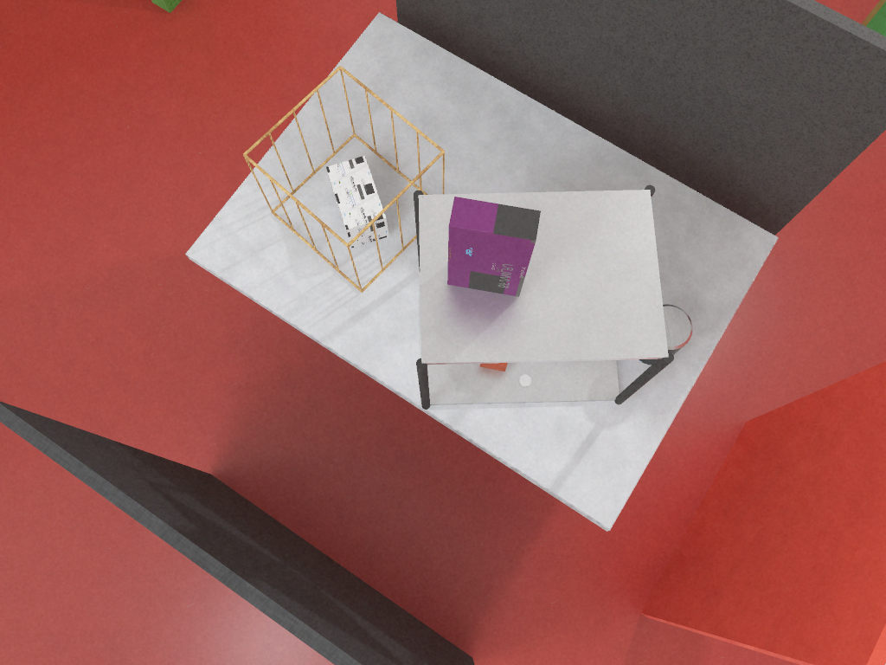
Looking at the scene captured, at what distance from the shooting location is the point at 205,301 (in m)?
2.31

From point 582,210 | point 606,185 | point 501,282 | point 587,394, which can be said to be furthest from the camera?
point 606,185

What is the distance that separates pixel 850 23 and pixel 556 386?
66.0cm

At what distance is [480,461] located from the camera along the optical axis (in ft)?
7.17

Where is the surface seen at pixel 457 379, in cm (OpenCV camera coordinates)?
(2.4, 7.8, 127.8)

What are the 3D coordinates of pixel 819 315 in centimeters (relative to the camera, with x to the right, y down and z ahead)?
(113.0, -5.1, 230.6)

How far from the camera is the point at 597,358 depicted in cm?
99.6

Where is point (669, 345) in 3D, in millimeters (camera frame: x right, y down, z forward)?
(350, 21, 1189)

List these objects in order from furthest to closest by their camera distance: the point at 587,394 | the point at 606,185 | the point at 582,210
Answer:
the point at 606,185, the point at 587,394, the point at 582,210

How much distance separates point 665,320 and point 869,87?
42.5 cm

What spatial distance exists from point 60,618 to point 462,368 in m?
1.50

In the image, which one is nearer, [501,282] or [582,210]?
[501,282]

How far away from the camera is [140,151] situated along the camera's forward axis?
2.45m

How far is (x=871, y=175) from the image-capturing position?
2.44 m

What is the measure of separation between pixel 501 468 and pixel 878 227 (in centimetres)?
139.8

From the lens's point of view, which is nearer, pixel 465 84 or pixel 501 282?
pixel 501 282

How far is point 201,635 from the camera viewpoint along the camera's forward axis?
2056mm

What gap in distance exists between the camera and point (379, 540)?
6.968ft

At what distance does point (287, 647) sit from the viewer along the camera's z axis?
80.63 inches

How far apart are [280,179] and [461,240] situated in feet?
2.06

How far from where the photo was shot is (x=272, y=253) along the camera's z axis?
4.424 ft

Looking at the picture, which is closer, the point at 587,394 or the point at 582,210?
the point at 582,210

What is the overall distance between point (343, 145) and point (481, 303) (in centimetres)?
54.2
